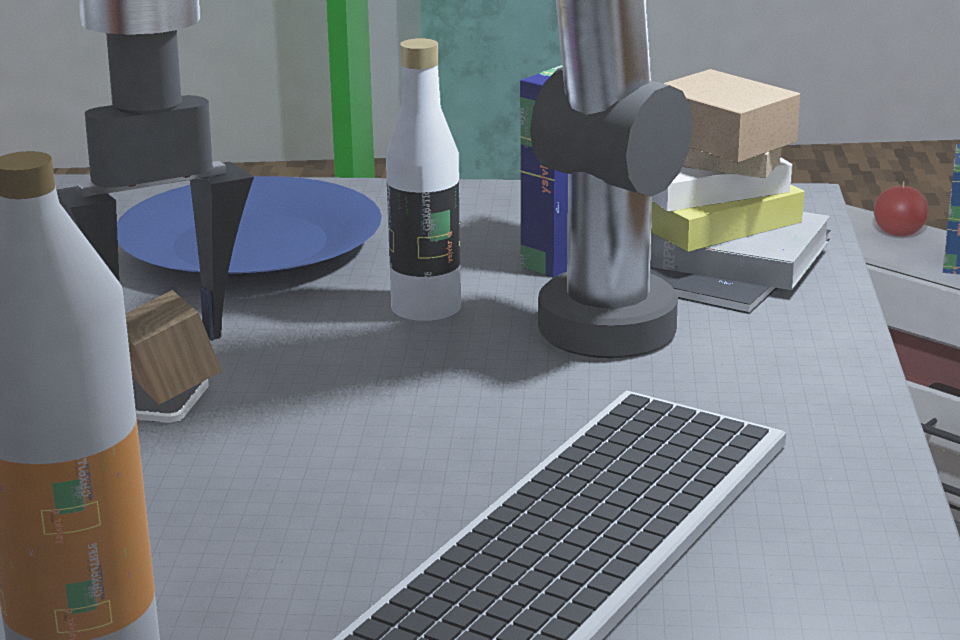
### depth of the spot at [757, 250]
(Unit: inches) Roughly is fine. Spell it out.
fifty-nine inches

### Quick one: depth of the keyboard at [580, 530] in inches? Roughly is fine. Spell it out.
forty-four inches

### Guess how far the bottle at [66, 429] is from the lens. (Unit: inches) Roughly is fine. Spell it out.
thirty-six inches

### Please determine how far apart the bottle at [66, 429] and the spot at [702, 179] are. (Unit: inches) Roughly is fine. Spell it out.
twenty-nine inches

